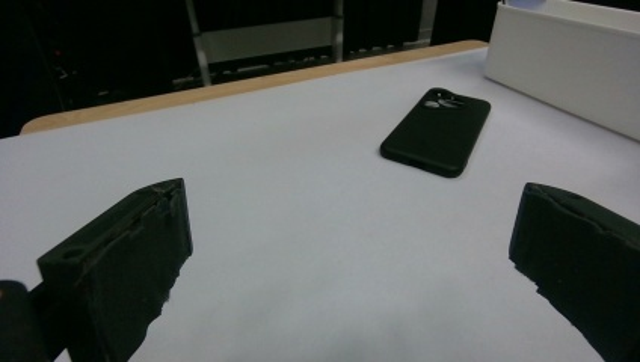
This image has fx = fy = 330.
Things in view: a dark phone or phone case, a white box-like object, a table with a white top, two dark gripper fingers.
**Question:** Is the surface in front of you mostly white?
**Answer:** Yes, the surface in front of you is mostly white.

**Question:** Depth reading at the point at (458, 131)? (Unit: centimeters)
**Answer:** About 32.8 centimetres

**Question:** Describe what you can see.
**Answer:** A dark phone or phone case lies on a white tabletop beyond two dark gripper fingers, with part of a white box-like object at the upper right and a dark background behind the table.

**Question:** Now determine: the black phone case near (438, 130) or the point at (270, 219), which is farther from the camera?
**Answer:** The black phone case near (438, 130)

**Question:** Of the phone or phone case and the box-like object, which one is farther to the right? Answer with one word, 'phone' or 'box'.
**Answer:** Box

